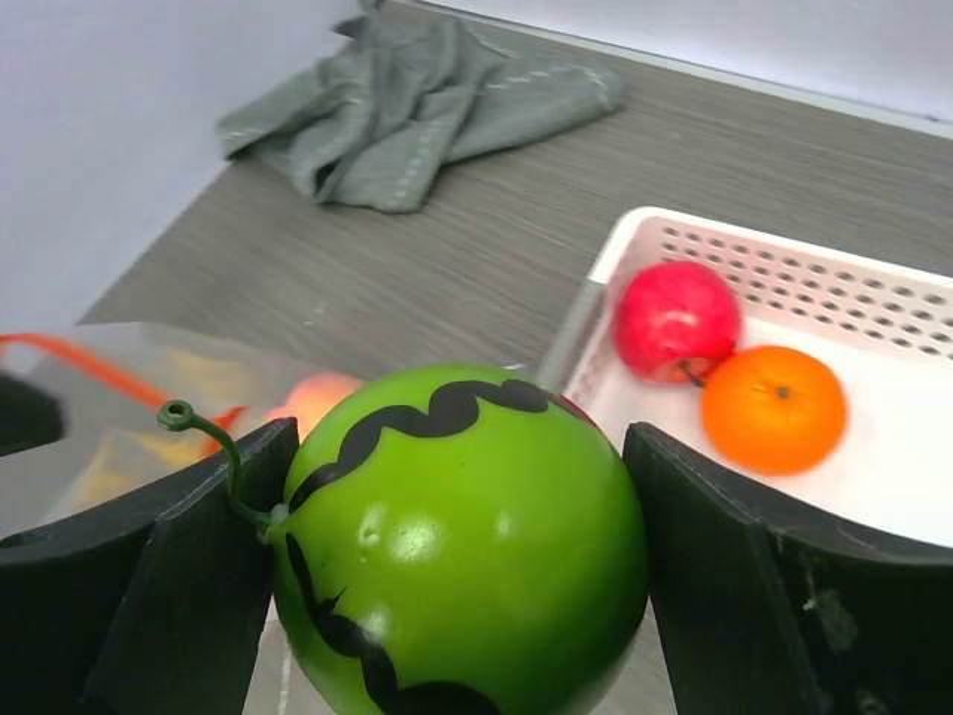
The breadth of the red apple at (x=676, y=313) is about 0.074 meters.
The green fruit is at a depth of 0.092 meters.
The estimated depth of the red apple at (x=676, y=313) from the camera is 0.347 meters.
